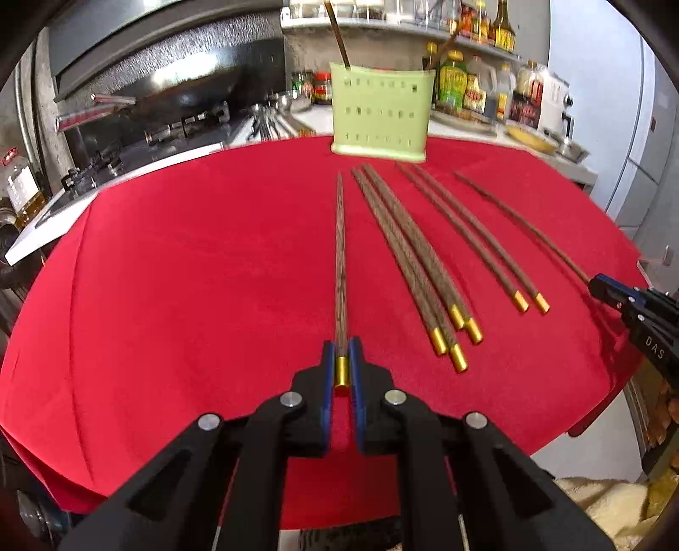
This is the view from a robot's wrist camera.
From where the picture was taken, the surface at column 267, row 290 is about 17.6 centimetres away.
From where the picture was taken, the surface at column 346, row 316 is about 15.8 centimetres away.
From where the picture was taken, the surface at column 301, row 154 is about 34.4 centimetres away.
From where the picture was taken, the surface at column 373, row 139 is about 32.5 centimetres away.
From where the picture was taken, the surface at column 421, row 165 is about 31.9 centimetres away.
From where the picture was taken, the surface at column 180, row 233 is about 22.5 centimetres away.
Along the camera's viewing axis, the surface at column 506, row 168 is 34.6 centimetres out.
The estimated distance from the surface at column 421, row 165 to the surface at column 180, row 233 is 30.8 centimetres.
